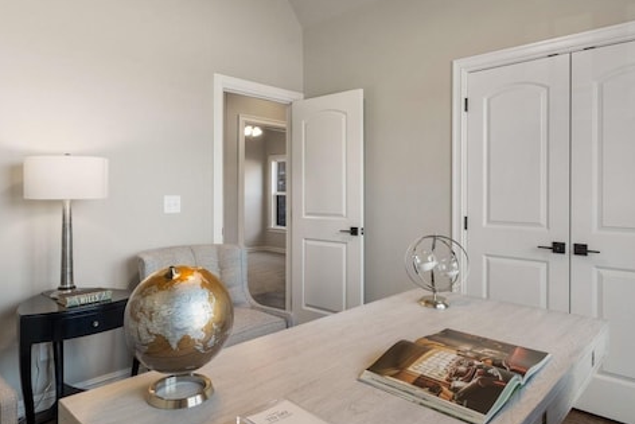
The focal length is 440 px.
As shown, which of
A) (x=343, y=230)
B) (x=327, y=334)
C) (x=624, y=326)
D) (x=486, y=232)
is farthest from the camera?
(x=343, y=230)

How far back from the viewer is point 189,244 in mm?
3175

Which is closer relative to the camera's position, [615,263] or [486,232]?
[615,263]

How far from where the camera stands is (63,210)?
2.37 meters

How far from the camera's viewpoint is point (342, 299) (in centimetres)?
357

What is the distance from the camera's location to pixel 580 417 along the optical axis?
2.50 metres

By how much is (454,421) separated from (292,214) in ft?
10.3

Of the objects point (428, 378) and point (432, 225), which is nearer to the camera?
point (428, 378)

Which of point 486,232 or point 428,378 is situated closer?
point 428,378

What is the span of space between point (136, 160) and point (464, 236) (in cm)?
227

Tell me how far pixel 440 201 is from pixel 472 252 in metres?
0.42

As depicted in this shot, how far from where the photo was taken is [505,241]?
2.83m

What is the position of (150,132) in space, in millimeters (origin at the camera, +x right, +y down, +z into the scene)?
(-1135, -541, 2940)

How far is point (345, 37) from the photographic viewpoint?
12.0ft

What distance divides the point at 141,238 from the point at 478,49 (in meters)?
2.59

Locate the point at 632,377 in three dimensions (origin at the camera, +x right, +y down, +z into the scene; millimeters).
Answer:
(1715, 895, 2401)

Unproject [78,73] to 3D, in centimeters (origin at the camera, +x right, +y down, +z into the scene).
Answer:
(-144, -84, 260)

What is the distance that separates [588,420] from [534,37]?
225 cm

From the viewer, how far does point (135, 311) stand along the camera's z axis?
924 mm

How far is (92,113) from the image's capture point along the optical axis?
2663 millimetres

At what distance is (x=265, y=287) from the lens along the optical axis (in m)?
5.90

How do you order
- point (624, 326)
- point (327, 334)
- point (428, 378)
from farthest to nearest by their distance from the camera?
point (624, 326) > point (327, 334) > point (428, 378)

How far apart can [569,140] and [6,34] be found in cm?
322
